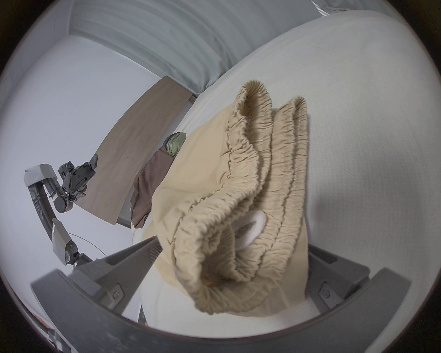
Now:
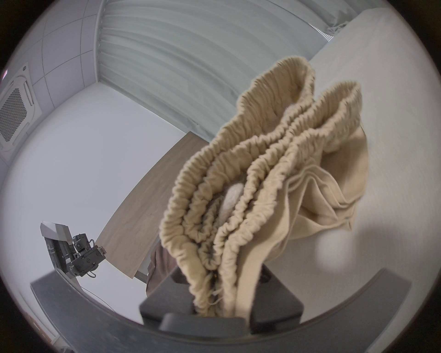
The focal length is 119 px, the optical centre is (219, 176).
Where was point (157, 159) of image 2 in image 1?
[131, 103]
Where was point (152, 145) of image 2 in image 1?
[125, 89]
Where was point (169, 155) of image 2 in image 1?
[144, 99]
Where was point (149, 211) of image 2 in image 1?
[125, 155]
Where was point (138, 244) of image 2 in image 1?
[117, 188]
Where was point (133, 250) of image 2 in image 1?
[113, 195]
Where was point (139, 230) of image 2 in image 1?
[117, 174]
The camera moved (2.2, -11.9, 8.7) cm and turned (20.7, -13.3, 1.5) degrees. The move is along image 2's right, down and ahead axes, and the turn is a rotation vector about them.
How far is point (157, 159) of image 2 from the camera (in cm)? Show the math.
Match in image 1: (131, 103)
Lens distortion: too large to triangulate
Depth ≈ 110.7 cm
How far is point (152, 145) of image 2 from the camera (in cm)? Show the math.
Match in image 1: (125, 89)
Lens distortion: too large to triangulate
Depth ≈ 114.4 cm
